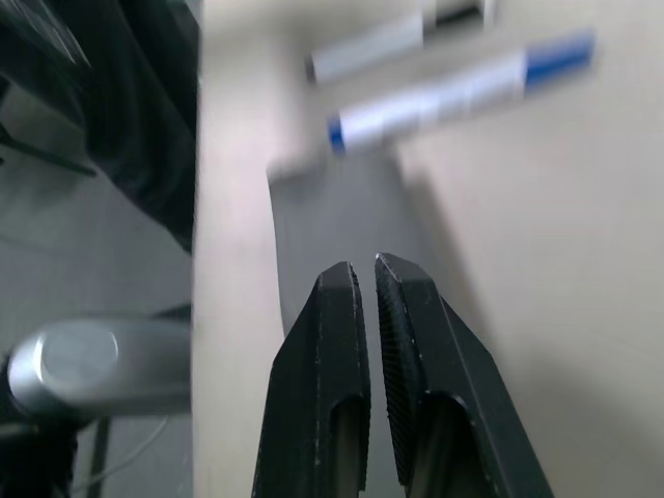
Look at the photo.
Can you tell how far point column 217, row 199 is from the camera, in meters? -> 0.208 m from the camera.
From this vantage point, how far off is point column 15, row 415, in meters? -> Depth: 0.322 m.
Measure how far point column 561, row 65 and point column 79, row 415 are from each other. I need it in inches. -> I'd say 17.2 in.
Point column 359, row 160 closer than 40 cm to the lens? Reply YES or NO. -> YES
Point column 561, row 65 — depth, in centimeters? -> Looks like 17.7 cm.
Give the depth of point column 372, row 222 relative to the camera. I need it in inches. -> Around 6.6 in.
